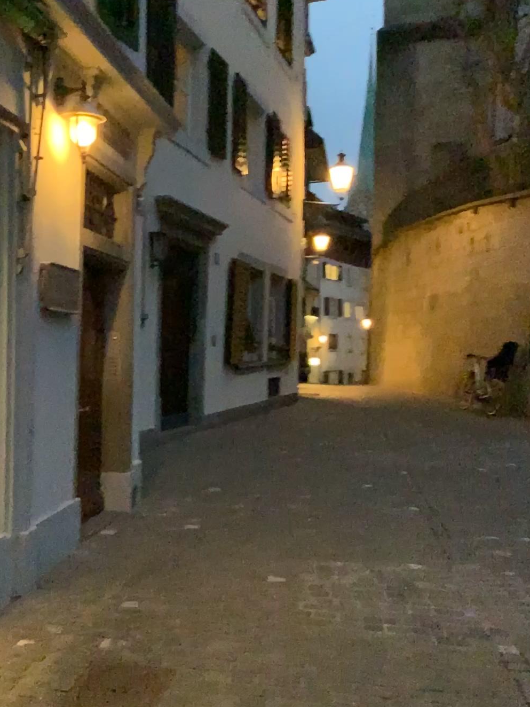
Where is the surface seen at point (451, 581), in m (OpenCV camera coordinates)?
(1.06, 1.30, 4.92)

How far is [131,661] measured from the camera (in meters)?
3.54

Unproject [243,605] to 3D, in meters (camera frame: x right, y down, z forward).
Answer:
(-0.11, 1.29, 4.35)

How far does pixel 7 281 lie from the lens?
4248 millimetres

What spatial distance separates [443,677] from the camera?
356 cm

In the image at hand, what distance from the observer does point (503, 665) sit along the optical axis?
373 cm

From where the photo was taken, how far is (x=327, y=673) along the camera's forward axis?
3531mm

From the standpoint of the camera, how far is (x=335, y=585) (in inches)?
187

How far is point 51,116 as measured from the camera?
15.6 ft

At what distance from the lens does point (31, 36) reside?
424 cm

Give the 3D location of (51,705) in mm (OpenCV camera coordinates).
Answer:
(-783, 1291, 3084)

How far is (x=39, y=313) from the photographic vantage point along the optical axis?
4879 millimetres
